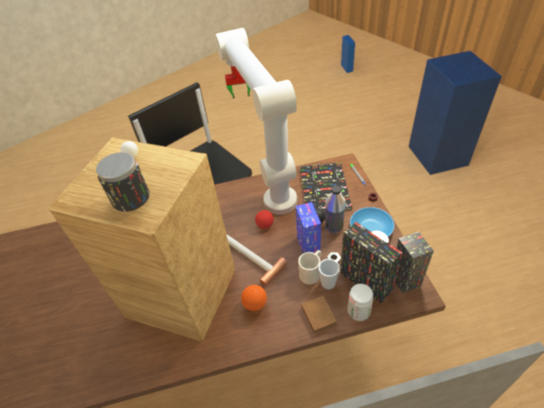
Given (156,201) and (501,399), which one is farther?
(501,399)

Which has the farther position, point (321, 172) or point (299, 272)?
point (321, 172)

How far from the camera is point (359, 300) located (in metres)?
1.200

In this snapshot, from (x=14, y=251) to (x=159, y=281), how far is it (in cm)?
85.7

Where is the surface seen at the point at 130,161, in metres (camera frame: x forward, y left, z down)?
(0.884, 0.300, -0.091)

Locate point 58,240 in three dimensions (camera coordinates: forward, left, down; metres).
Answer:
(1.583, 0.810, 0.140)

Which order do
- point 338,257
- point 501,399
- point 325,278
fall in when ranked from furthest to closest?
point 501,399 → point 338,257 → point 325,278

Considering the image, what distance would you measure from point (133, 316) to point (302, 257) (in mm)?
562

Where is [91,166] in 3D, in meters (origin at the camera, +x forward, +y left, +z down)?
(1.050, 0.454, -0.095)

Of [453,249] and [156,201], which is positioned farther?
[453,249]

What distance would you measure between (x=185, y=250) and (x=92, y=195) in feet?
0.837

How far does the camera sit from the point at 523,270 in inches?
90.16

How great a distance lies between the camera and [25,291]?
4.718ft

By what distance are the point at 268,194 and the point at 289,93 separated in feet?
1.639

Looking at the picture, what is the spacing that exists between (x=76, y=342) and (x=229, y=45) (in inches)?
44.41

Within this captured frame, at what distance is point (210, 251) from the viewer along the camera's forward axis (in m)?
1.193

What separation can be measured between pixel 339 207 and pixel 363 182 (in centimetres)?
31.1

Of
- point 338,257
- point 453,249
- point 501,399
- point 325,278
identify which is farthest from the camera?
point 453,249

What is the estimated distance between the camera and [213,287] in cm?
127.3

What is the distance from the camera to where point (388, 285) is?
4.104 feet

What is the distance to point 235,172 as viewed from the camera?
2320 millimetres

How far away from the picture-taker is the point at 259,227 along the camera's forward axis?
5.012 ft

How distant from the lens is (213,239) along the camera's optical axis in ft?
3.936
